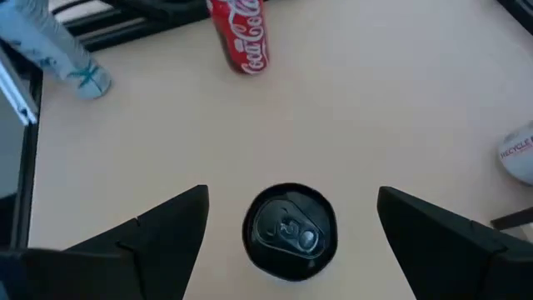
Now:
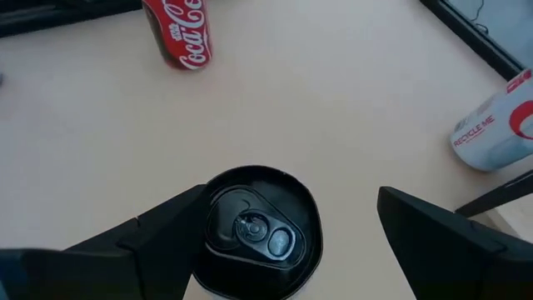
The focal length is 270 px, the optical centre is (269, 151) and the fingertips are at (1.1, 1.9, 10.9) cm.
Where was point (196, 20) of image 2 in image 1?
[256, 34]
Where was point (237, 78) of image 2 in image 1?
[291, 83]
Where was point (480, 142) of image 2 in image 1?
[528, 156]
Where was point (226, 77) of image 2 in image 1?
[281, 81]
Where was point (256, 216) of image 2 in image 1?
[292, 220]
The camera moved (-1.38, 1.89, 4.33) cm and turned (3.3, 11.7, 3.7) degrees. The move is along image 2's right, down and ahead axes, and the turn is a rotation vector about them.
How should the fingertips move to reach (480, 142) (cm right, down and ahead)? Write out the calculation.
Same point in image 1: (528, 156)
Lens distortion: small
With the camera's turn undone = (528, 156) rotated by (-3.3, -11.7, -3.7) degrees = (439, 157)
Shift in x = 439 - 480 = -41 px
Pixels from centre = 439 - 269 = 170 px
Depth = (focal length * move right - pixels from centre * move ahead) / shift = (270 * (-1.38) - 170 * 4.33) / (-41) = (-372.6 - 736.1) / (-41) = -1108.7 / (-41) = 27.0 cm
Right of the camera ~ 21.4 cm
Down from the camera ~ -0.9 cm
From the fingertips = (right, down, depth) - fingertips = (21.4, -0.9, 27.0) - (1.1, 1.9, 10.9) = (20.3, -2.8, 16.1) cm
Is that point where the fingertips would close? no
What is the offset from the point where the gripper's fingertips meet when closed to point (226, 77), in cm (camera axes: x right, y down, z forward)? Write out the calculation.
Same point in image 1: (281, 81)
Lens distortion: small
With the camera's turn undone = (281, 81) rotated by (-3.3, -11.7, -3.7) degrees = (222, 98)
Shift in y = 98 - 77 = 21 px
Pixels from centre = 98 - 151 = -53 px
Depth = (focal length * move down - pixels from centre * move ahead) / shift = (270 * 1.89 - (-53) * 4.33) / 21 = (510.3 - (-229.49)) / 21 = 739.79 / 21 = 35.2 cm
Right of the camera = (x - centre x) * depth / focal length = (226 - 269) * 35.2 / 270 = -5.6 cm
Down from the camera = (y - centre y) * depth / focal length = (77 - 151) * 35.2 / 270 = -9.6 cm
From the fingertips = (right, down, depth) - fingertips = (-5.6, -9.6, 35.2) - (1.1, 1.9, 10.9) = (-6.7, -11.5, 24.3) cm
Is that point where the fingertips would close? no
